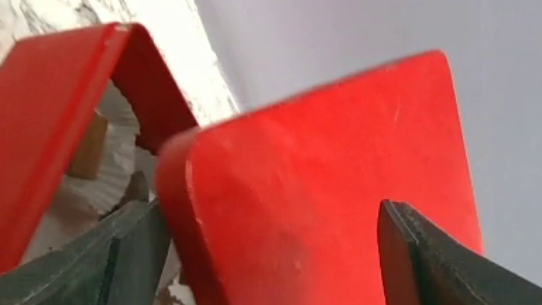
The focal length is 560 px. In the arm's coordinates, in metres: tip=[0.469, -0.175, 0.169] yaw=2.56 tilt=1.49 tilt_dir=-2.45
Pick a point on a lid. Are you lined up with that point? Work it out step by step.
Lid: pixel (318, 208)
Where the gripper would land if it went straight down: (255, 214)
Gap right in the image ≈ 0.028 m
Gap up in the image ≈ 0.009 m
Image right, in the arm's axes = (cos(yaw), sin(yaw)) = (cos(2.56), sin(2.56)) = (-0.836, 0.549)
Image up, in the arm's axes = (-sin(yaw), cos(yaw)) = (-0.549, -0.836)
Move = gap right · image right + gap up · image up = 0.028 · (-0.836, 0.549) + 0.009 · (-0.549, -0.836) = (-0.028, 0.008) m
Goal = tip + move = (0.469, -0.175) + (-0.028, 0.008) = (0.441, -0.167) m
Length of the move = √((-0.028)² + 0.008²) = 0.029 m
Lined up (within 0.02 m)? 0.029 ≥ 0.02, so no
